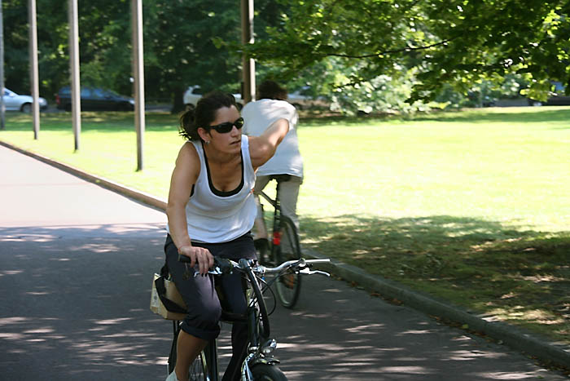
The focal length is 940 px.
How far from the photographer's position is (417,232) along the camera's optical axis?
11727 millimetres

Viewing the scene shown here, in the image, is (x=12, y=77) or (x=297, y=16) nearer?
(x=297, y=16)

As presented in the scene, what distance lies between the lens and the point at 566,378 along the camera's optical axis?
5.85 meters

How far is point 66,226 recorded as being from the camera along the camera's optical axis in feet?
41.9

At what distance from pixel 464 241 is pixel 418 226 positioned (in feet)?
4.33

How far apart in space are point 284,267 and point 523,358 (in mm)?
3040

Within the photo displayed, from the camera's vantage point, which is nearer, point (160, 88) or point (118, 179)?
point (118, 179)

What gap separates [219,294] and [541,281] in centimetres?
501

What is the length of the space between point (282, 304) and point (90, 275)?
2336mm

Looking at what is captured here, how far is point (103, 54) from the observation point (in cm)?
4862

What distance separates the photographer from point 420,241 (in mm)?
10969

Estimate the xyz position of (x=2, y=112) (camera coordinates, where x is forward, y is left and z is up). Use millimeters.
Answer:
(37906, 11397, 3158)

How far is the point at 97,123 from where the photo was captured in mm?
43844

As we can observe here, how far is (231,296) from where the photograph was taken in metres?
4.29

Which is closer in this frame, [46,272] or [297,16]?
[46,272]

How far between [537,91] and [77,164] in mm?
13176

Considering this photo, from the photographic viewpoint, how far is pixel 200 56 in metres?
45.4

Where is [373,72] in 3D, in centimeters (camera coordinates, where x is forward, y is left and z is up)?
(1141, -107, 144)

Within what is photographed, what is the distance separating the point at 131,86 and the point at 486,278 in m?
51.1

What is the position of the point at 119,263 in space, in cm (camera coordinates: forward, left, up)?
(1006, 178, -78)

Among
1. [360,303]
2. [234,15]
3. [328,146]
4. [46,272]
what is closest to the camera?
[360,303]

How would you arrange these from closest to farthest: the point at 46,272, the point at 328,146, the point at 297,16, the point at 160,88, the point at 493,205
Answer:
the point at 46,272
the point at 297,16
the point at 493,205
the point at 328,146
the point at 160,88

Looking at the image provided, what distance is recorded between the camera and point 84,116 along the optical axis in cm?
5184
